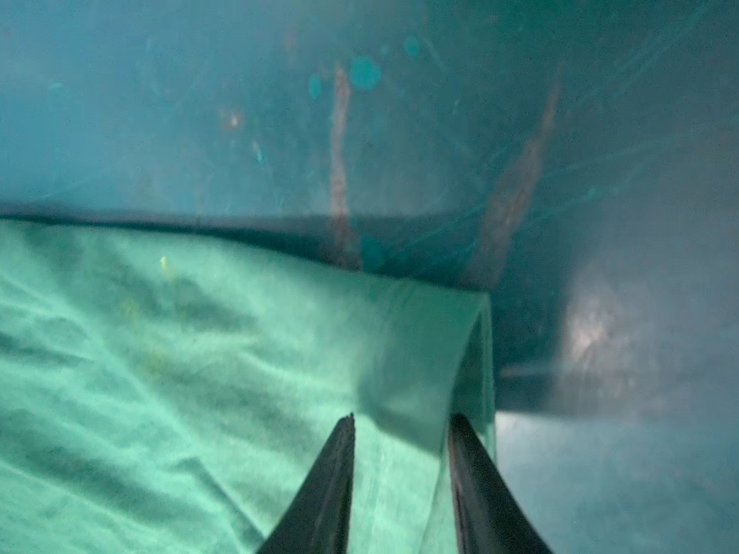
From the lens, point (699, 317) is about 0.067m away.
The camera's distance to point (488, 31) comes out to 0.065m.
Point (154, 212) sits 0.117m from the camera.
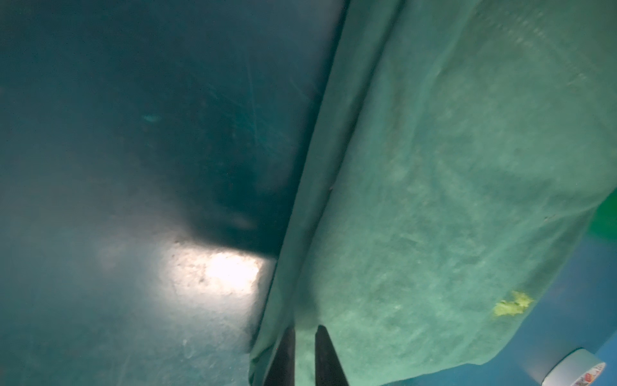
From the lens, point (236, 42) is about 0.076m away.
The camera's distance to point (385, 359) comes out to 0.139m.
Point (178, 97) sits 0.077m from the camera.
